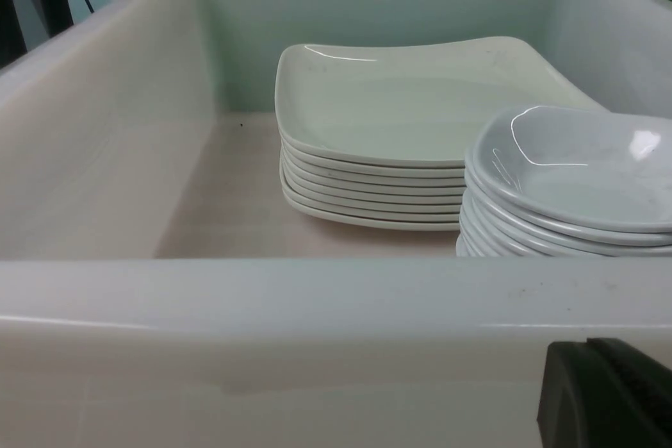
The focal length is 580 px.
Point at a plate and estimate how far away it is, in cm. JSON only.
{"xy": [382, 106], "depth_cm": 51.5}
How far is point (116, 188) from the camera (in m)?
0.35
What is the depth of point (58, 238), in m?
0.29
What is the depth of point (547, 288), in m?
0.14
